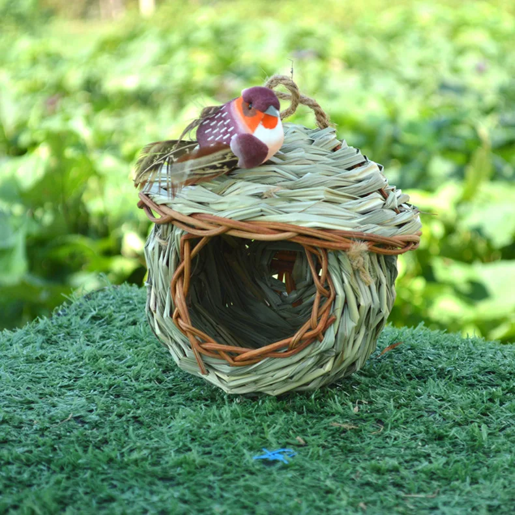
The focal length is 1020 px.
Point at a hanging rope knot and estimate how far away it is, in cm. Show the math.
Pixel: (296, 100)
Opposite edges: (269, 78), (330, 126)
Size in the image = √((330 − 269)² + (126 − 78)²) = 78 px
Actual size ≈ 4.3 cm
Depth = focal length × actual size / size in the image = 1020 × 4.3 / 78 = 56.2 cm
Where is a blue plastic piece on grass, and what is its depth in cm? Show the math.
Pixel: (276, 455)
Opposite edges: (253, 457), (296, 454)
Size in the image = √((296 − 253)² + (457 − 454)²) = 43 px
Actual size ≈ 2.1 cm
Depth = focal length × actual size / size in the image = 1020 × 2.1 / 43 = 49.8 cm
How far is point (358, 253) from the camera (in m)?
0.522
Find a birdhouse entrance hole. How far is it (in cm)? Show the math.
Pixel: (253, 294)
Opposite edges: (172, 291), (332, 297)
Size in the image = √((332 − 172)² + (297 − 291)²) = 160 px
Actual size ≈ 10.0 cm
Depth = focal length × actual size / size in the image = 1020 × 10.0 / 160 = 63.8 cm
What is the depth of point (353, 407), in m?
0.563
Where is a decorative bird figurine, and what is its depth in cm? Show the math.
Pixel: (216, 143)
Opposite edges: (134, 182), (278, 112)
Size in the image = √((278 − 134)² + (182 − 112)²) = 160 px
Actual size ≈ 8.3 cm
Depth = focal length × actual size / size in the image = 1020 × 8.3 / 160 = 52.9 cm
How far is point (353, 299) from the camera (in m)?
0.533
